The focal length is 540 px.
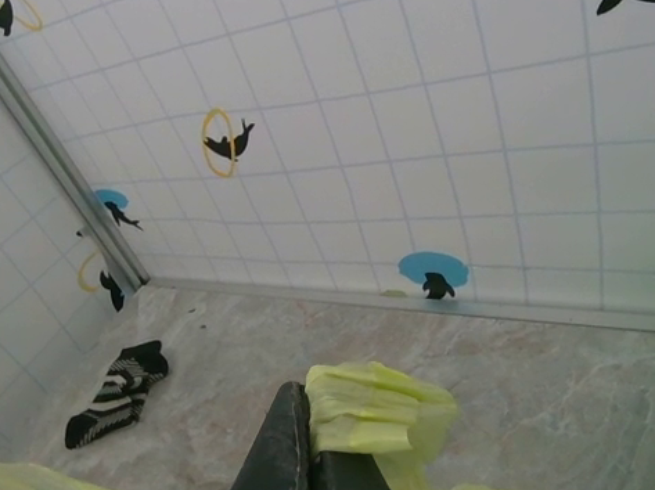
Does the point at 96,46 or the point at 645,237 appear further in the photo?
the point at 96,46

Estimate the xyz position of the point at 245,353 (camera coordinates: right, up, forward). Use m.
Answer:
(-0.109, -0.144, 0.728)

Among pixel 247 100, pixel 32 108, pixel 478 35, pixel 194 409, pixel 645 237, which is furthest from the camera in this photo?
pixel 32 108

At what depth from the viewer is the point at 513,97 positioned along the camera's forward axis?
0.503 meters

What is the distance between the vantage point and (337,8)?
512 millimetres

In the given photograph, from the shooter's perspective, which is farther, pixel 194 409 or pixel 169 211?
pixel 169 211

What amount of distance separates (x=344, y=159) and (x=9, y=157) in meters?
0.535

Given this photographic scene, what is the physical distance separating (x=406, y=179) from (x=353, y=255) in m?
0.159

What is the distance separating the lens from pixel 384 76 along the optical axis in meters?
0.542

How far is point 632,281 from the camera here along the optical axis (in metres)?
0.585

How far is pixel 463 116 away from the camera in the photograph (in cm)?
53.6

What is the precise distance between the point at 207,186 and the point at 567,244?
46.8cm

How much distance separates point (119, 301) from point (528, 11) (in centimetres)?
82.6

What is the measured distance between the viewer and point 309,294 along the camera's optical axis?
0.794 metres

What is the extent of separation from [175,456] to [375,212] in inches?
14.62

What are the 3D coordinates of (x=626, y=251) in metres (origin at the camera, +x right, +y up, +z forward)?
(0.302, -0.006, 0.564)

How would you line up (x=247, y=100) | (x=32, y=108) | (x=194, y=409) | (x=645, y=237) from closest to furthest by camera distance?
(x=645, y=237)
(x=247, y=100)
(x=194, y=409)
(x=32, y=108)

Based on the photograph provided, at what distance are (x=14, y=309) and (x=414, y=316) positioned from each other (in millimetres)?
605

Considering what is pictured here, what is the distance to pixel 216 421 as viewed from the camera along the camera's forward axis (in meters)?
0.654

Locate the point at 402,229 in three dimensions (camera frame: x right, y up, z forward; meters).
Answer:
(0.091, 0.020, 0.669)

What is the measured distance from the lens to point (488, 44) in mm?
479

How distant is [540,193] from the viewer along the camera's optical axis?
0.559 m

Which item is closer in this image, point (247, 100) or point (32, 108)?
point (247, 100)
